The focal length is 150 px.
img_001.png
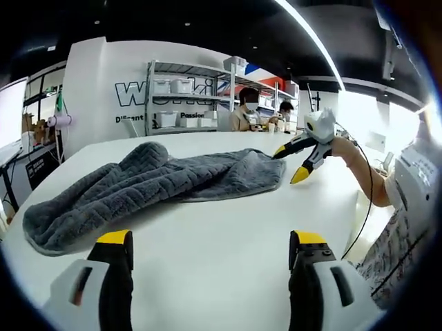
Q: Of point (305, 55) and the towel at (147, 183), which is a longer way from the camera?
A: point (305, 55)
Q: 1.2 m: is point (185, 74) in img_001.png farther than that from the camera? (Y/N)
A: Y
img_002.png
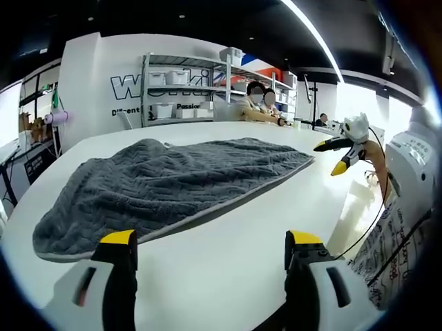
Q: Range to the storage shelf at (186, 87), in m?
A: 2.17
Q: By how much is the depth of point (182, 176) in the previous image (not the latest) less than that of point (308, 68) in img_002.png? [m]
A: 3.28
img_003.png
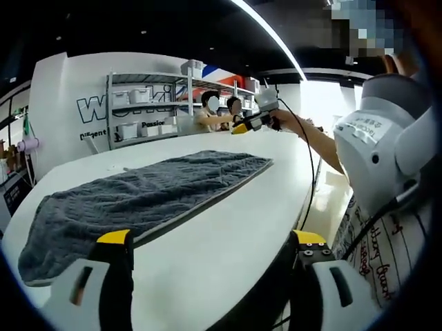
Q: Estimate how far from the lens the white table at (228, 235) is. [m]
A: 0.18
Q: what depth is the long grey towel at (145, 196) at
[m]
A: 0.23
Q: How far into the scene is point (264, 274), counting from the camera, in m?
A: 0.11
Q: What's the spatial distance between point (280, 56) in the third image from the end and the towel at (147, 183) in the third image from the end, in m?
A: 4.53
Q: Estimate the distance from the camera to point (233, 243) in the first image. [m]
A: 0.16
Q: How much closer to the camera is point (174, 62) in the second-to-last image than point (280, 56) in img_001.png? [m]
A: 0.58
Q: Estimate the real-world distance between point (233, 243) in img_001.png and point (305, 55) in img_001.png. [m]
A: 4.63
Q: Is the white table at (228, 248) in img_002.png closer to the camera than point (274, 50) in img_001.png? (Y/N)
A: Y
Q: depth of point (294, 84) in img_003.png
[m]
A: 4.79
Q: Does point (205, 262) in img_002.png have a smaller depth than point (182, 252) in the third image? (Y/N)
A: Y
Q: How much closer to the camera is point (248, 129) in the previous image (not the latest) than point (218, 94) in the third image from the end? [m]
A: 2.33
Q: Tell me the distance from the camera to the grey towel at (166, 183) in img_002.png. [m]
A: 0.23
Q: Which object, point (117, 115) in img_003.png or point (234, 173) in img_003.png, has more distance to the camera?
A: point (117, 115) in img_003.png
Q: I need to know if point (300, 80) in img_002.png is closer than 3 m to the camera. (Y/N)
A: N
